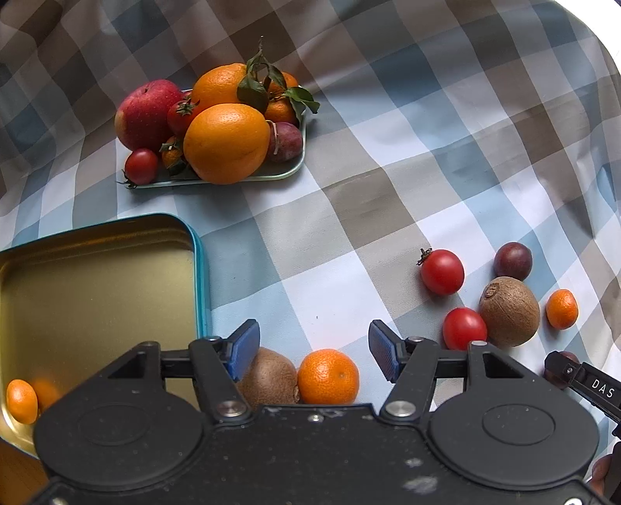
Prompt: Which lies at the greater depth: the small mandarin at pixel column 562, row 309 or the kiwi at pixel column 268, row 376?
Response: the small mandarin

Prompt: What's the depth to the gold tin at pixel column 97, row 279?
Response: approx. 20.9 cm

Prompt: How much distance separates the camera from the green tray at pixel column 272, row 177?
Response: approx. 24.8 cm

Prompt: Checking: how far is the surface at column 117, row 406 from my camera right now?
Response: approx. 5.1 cm

